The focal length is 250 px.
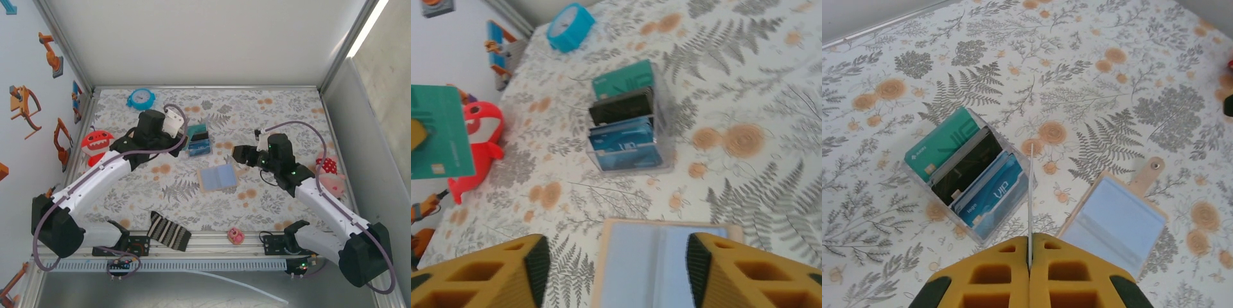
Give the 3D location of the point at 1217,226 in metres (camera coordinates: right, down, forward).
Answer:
(0.258, 0.098, 0.336)

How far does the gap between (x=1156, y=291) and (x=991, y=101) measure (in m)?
0.332

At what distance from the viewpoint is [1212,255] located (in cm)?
31.8

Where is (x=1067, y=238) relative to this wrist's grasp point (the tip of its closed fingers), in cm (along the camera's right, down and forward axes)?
(4.9, 6.6, 20.8)

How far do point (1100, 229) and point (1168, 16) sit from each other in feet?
1.648

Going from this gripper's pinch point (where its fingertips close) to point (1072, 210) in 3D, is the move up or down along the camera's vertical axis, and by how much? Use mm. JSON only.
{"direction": "down", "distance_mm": 38}

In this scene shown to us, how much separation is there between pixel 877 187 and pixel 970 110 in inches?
5.92

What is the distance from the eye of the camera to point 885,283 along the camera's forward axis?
0.268m

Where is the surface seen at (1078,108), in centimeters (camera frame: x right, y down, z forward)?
(8.5, -7.3, 40.1)

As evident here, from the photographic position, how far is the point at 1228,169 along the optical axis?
0.379 metres

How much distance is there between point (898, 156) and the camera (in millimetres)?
333

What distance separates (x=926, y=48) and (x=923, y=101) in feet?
0.363

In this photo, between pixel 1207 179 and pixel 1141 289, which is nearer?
pixel 1141 289

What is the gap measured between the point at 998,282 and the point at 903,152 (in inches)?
12.15

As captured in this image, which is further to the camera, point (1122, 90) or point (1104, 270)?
point (1122, 90)

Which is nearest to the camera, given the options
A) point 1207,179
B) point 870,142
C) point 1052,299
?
point 1052,299

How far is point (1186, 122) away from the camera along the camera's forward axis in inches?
16.20

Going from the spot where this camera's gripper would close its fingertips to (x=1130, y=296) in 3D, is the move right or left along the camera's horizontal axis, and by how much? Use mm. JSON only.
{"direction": "right", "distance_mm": 21}

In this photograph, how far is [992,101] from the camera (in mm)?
389

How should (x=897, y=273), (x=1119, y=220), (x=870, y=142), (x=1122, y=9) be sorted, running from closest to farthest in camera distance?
(x=897, y=273)
(x=1119, y=220)
(x=870, y=142)
(x=1122, y=9)

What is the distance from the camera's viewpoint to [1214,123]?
0.417 meters

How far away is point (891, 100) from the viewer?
1.218ft

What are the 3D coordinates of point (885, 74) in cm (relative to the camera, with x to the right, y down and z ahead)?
(-21.7, -12.4, 39.0)

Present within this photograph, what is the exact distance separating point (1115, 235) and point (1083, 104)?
0.672 ft

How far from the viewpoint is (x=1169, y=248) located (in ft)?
1.038

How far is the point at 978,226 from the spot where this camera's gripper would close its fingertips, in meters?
0.196
